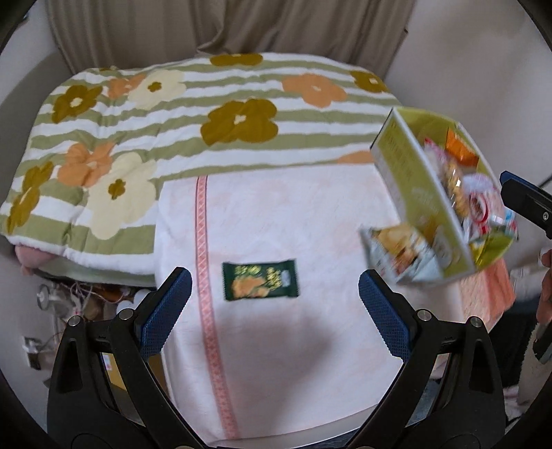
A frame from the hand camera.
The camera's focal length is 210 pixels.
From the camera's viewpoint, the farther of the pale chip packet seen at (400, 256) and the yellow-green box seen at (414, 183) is the yellow-green box.
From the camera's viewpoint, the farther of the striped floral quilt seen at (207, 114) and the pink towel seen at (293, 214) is the striped floral quilt.
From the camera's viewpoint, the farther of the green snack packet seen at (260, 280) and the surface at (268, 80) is the surface at (268, 80).
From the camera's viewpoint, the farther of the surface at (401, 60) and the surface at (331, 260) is the surface at (401, 60).
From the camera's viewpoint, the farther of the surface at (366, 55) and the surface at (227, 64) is the surface at (366, 55).
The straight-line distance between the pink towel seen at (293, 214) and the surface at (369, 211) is 13.8 centimetres.
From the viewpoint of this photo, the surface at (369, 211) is 35.0 centimetres away.
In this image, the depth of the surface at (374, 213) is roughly 34.9 centimetres.
